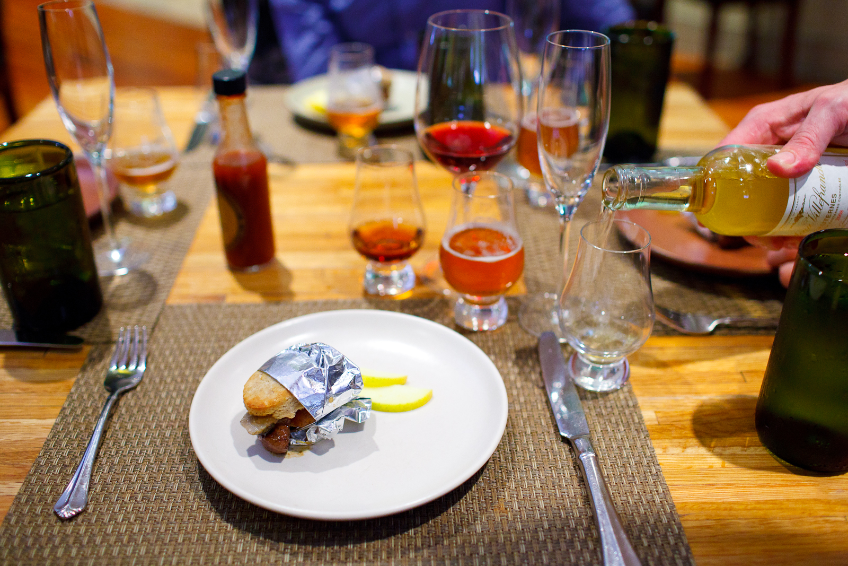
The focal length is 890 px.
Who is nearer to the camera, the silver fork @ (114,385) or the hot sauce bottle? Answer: The silver fork
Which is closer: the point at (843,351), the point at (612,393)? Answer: The point at (843,351)
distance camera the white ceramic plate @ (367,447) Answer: 21.3 in
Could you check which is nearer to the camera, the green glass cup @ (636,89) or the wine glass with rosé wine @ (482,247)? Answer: The wine glass with rosé wine
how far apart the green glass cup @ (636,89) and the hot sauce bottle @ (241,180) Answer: 15.6 in
